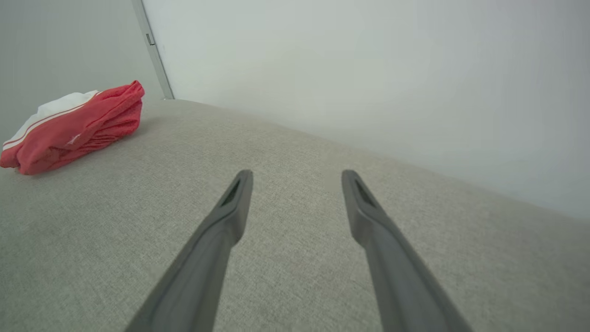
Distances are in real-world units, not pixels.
Going straight from the point at (134, 147) to the point at (484, 133) covers 23 inches.
The distance between the camera and the point at (484, 133) comes out to 15 inches.
Between the point at (90, 257) and the point at (231, 203), the greater distance from the camera belongs to the point at (90, 257).
The distance between the camera and the point at (396, 90) comes out to 17 inches.
Of the point at (109, 17) and the point at (134, 147), the camera is farther from the point at (109, 17).
